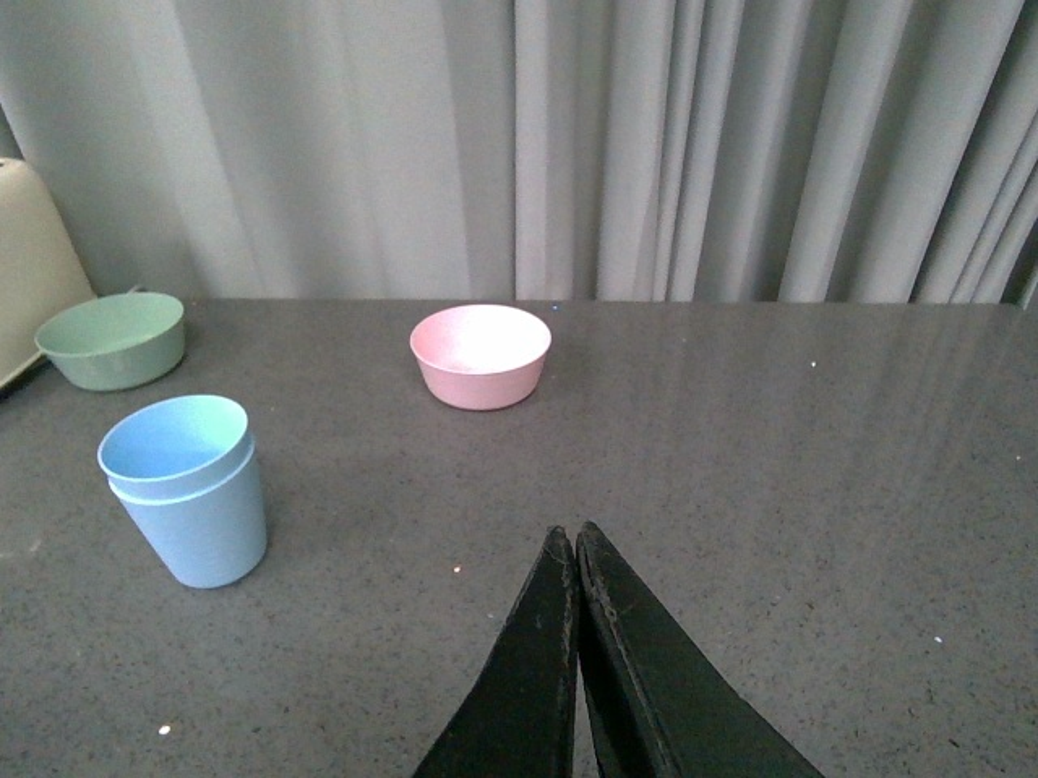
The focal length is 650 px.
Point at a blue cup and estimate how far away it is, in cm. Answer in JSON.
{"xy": [197, 534], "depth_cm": 35.0}
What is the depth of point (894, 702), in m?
0.324
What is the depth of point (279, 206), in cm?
68.6
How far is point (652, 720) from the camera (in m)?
0.062
